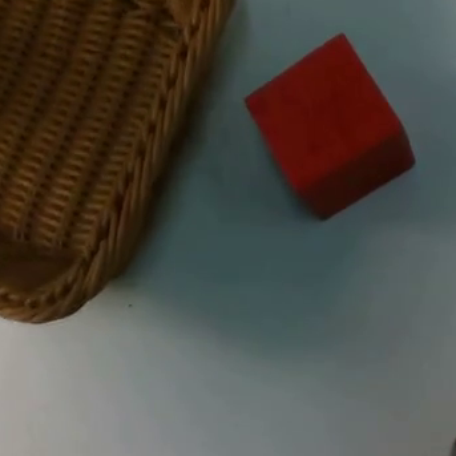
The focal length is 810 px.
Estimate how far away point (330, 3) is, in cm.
38.9
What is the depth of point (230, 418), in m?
0.37
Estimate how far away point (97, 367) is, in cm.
39.9
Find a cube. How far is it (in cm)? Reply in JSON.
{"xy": [337, 138], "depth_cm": 32.0}
